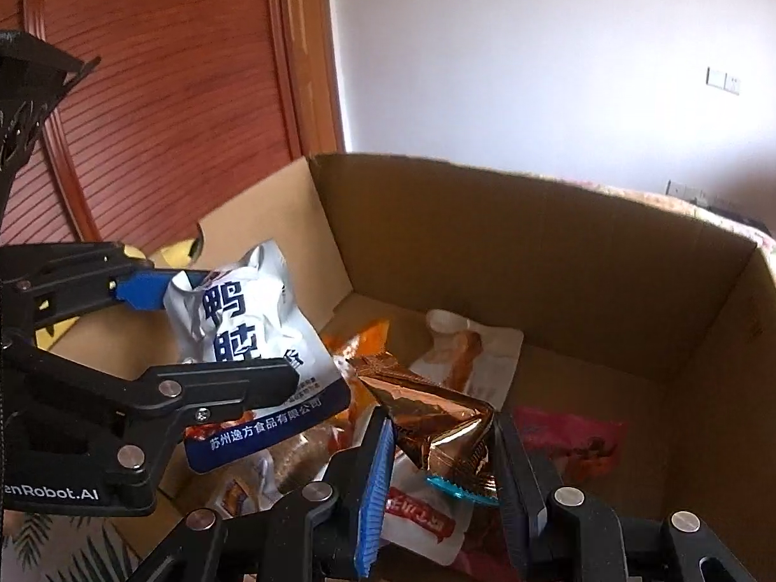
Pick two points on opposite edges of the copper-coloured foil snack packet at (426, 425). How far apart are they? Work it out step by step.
True size: about 2.4 cm
Endpoints: (410, 458), (446, 388)
Apparent size = sqrt((446 - 410)^2 + (458 - 388)^2) = 79 px
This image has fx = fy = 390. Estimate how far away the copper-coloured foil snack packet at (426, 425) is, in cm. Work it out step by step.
Depth = focal length * true size / apparent size = 390 * 2.4 / 79 = 11.8 cm
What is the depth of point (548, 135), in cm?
167.8
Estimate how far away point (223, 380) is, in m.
0.11
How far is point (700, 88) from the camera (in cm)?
120.9
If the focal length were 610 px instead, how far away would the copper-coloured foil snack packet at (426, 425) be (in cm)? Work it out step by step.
Depth = focal length * true size / apparent size = 610 * 2.4 / 79 = 18.5 cm
